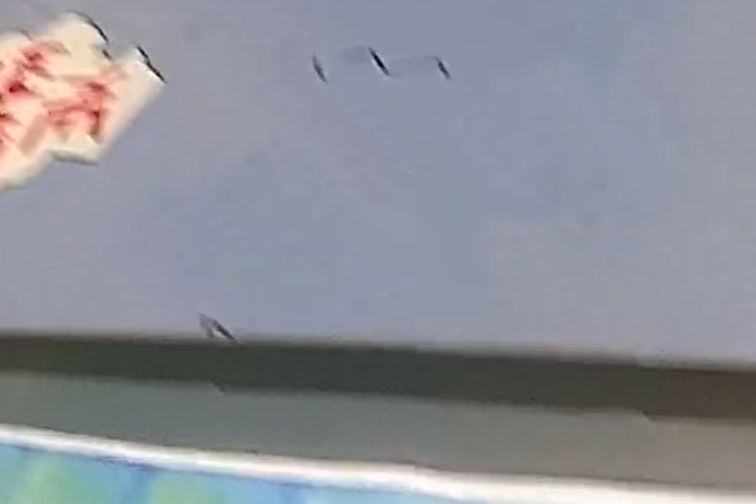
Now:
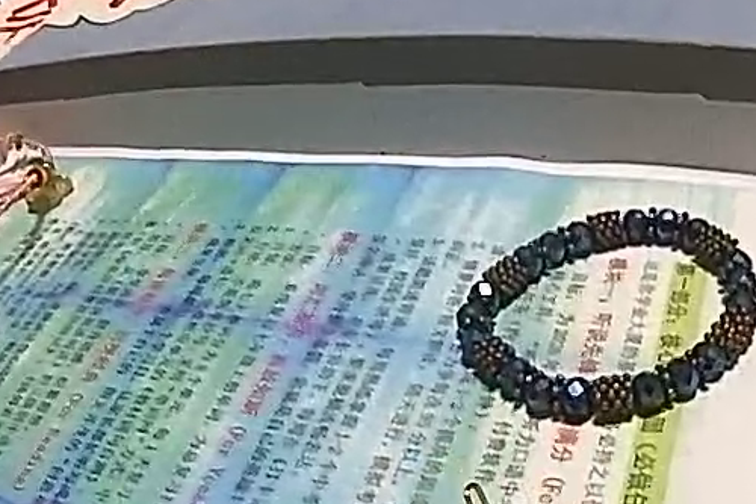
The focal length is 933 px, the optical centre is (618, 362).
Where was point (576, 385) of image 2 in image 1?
out of view
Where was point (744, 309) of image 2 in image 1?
out of view
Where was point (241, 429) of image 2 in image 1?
out of view
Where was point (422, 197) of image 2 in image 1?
out of view
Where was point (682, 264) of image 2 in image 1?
out of view
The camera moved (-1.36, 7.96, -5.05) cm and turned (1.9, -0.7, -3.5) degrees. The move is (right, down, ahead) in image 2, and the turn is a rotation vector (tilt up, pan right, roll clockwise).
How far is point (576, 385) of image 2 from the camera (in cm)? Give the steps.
In image 1: out of view, so can't triangulate
Depth by eye: about 17.7 cm
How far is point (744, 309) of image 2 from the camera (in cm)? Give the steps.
In image 1: out of view, so can't triangulate
Depth by eye: about 19.3 cm
